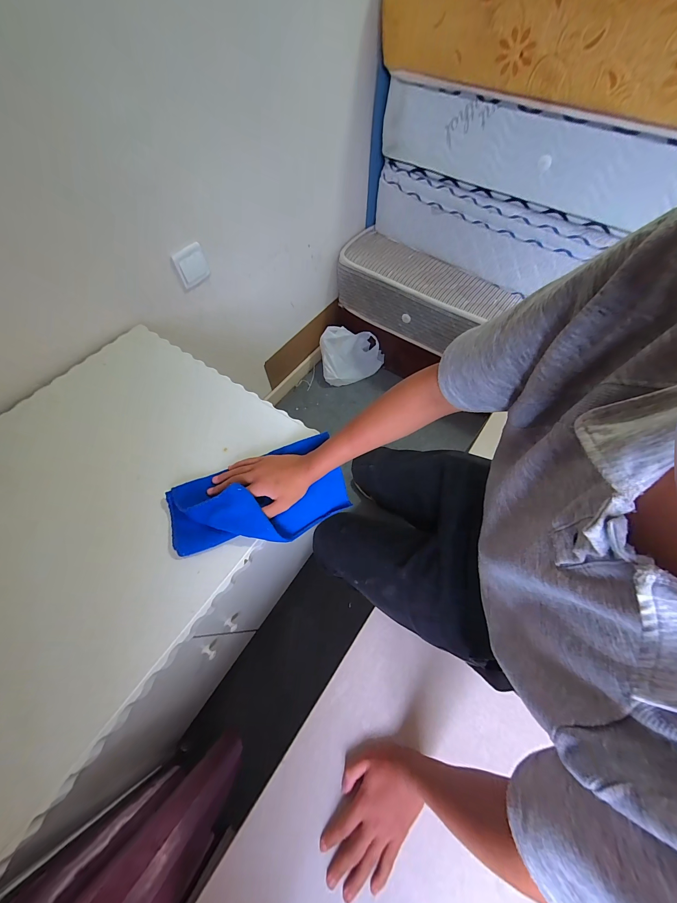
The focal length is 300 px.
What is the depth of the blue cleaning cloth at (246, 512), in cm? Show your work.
Opposite edges: (171, 537), (342, 473)
True size ≈ 30.6 cm
Size in the image = √((342 - 171)² + (537 - 473)²) = 183 px
Depth = focal length · true size / size in the image = 300 · 30.6 / 183 = 50.2 cm
